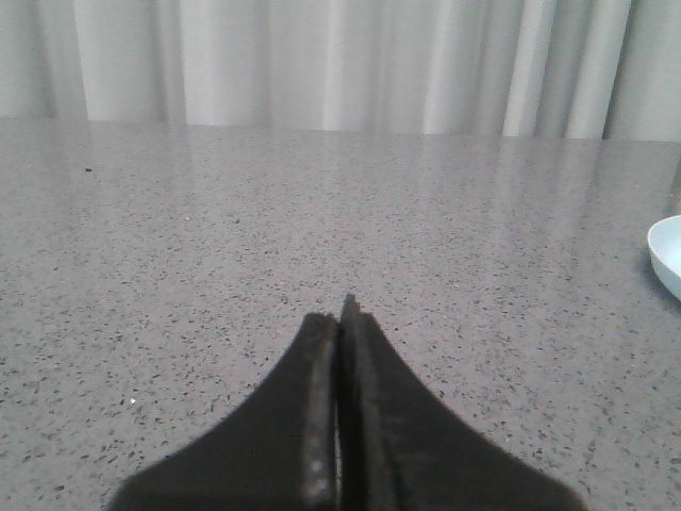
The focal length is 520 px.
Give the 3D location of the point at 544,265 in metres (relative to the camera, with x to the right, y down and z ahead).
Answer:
(0.135, 0.022, 0.348)

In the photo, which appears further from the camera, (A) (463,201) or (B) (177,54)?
(B) (177,54)

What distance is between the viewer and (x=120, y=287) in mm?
302

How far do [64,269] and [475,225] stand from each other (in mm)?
288

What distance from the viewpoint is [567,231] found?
40.3cm

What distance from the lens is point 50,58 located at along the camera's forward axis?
67.6cm

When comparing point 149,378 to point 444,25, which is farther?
point 444,25

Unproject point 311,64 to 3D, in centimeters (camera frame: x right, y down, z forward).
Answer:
(-3.9, -21.4, 67.0)

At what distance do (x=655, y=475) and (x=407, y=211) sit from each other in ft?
0.884

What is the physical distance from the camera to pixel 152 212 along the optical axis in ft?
1.346

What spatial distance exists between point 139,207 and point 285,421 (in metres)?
0.380

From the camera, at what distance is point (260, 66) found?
0.678m

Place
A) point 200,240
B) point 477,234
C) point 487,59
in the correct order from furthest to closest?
point 487,59, point 477,234, point 200,240

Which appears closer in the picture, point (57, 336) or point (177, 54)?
point (57, 336)

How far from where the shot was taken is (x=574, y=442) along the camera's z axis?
0.678 ft

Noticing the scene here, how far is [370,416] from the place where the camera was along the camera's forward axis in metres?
0.078

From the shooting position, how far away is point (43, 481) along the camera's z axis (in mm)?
181

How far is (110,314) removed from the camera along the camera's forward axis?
278 mm

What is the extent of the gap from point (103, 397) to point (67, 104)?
1.930 feet

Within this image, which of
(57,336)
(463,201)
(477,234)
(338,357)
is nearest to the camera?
(338,357)

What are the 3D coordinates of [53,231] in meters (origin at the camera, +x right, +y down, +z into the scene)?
(-0.203, 0.000, 0.371)

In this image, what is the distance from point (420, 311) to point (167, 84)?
542mm

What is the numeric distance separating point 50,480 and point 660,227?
14.83 inches
